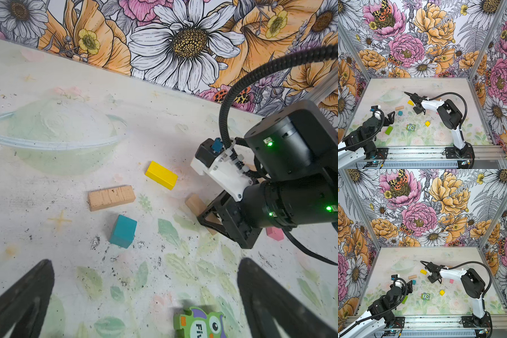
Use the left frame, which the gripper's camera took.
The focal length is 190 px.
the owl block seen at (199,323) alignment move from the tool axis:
right by 0.07 meters; down by 0.20 meters
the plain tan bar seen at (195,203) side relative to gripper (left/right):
right
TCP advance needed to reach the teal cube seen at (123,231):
0.14 meters
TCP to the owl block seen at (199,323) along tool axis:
0.07 meters
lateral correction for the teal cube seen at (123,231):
left
